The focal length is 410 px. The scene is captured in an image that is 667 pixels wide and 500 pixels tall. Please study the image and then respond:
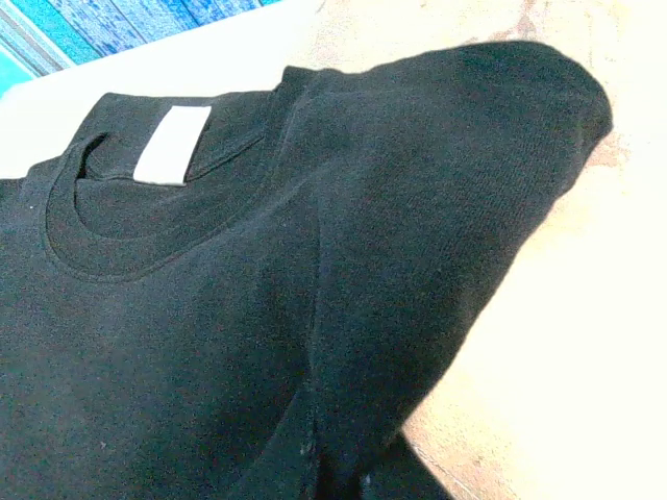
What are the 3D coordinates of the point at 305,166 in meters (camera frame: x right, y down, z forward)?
(-0.011, -0.032, 0.154)

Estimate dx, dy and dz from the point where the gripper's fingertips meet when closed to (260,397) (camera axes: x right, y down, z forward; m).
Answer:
(-0.024, 0.012, 0.028)

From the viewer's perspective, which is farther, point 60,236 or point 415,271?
point 60,236

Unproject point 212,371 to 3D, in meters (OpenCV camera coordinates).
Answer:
(-0.041, 0.040, 0.134)

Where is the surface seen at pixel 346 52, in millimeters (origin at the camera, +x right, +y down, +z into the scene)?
(6, -115, 235)

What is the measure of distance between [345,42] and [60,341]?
0.216 meters

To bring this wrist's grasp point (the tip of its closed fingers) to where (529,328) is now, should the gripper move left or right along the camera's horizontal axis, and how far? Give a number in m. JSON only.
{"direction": "right", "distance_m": 0.057}

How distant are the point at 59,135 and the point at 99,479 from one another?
1.018 feet

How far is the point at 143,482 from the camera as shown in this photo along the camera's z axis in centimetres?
12.6

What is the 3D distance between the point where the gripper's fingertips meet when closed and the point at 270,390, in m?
0.036

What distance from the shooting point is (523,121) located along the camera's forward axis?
10.7 cm

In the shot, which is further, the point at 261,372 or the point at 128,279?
the point at 128,279

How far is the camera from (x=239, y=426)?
123mm

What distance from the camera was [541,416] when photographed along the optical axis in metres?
0.107

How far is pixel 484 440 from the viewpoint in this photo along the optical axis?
109 mm

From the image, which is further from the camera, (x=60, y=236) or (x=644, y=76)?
(x=60, y=236)

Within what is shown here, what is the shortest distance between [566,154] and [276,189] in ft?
0.343

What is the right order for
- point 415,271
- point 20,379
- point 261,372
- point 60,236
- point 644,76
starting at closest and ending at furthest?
point 415,271, point 261,372, point 644,76, point 20,379, point 60,236

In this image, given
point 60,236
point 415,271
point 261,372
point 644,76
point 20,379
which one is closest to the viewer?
point 415,271

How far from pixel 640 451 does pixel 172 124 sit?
0.810 ft

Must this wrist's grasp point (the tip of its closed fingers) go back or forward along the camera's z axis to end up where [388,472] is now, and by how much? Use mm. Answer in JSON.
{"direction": "back", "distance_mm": 42}

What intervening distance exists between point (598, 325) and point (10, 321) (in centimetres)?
24.2

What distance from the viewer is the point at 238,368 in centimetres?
13.0

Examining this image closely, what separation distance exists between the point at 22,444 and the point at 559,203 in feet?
0.700

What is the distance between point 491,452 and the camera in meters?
0.107

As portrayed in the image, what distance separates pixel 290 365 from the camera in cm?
12.3

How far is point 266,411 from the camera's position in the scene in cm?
12.2
